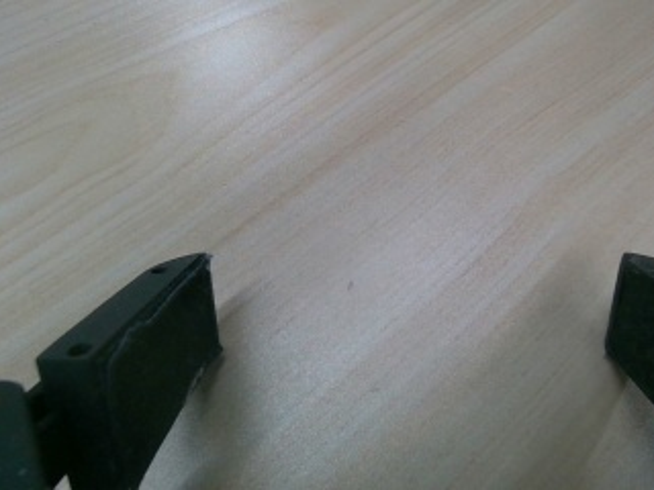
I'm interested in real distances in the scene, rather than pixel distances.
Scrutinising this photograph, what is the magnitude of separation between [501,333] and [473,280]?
0.048 ft

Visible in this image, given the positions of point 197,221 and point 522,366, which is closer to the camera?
point 522,366

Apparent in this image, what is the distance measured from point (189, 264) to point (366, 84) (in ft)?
0.290

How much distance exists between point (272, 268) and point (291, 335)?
18mm

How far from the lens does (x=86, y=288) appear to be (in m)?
0.115

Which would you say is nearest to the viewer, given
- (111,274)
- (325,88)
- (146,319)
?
(146,319)

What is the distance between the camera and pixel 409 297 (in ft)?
0.352

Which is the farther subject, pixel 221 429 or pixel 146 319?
pixel 221 429

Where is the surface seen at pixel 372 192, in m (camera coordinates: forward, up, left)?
(0.122, 0.014, -0.013)

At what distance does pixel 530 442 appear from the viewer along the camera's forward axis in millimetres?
90

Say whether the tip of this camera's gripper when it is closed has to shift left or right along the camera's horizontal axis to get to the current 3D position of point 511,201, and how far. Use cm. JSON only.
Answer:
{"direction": "right", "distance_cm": 3.1}

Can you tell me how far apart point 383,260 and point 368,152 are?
3.5 centimetres

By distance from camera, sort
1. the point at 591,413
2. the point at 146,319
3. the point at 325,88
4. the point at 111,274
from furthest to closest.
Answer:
the point at 325,88, the point at 111,274, the point at 591,413, the point at 146,319

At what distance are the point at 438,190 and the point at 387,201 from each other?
0.048 feet

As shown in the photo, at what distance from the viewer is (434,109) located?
13.4 centimetres

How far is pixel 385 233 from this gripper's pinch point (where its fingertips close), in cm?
1.2

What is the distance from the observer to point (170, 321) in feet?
0.240

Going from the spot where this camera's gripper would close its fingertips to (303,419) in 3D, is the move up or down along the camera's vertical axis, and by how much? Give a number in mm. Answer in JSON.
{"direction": "down", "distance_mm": 30}

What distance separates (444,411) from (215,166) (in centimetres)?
8.9

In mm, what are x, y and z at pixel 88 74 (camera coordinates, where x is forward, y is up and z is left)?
(151, 55, 77)

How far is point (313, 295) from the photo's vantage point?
0.110 metres

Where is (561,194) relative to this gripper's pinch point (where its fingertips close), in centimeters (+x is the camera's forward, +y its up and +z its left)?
(0.5, 2.1, -4.5)

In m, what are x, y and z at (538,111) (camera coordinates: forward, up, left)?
(0.131, 0.041, -0.065)

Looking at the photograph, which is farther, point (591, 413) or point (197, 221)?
point (197, 221)

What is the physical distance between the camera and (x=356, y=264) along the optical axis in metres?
0.112

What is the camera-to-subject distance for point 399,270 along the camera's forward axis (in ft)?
0.363

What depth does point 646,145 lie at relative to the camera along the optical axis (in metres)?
0.122
